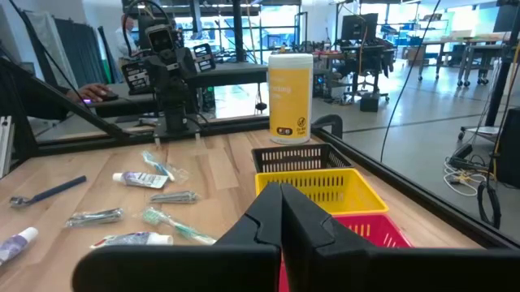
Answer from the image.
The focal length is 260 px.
Operator: If this photo were rotated 360 degrees, which side would the white lid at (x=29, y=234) be on, left or right?
Robot: left
Operator: If a robot asked for the item further right, in the camera's view, chose wrongly, which did it take, the tube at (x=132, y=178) or the white lid?
Robot: the white lid
Operator: Reading the picture upward from its lower edge, which comes last, the tube or the white lid?
Robot: the tube
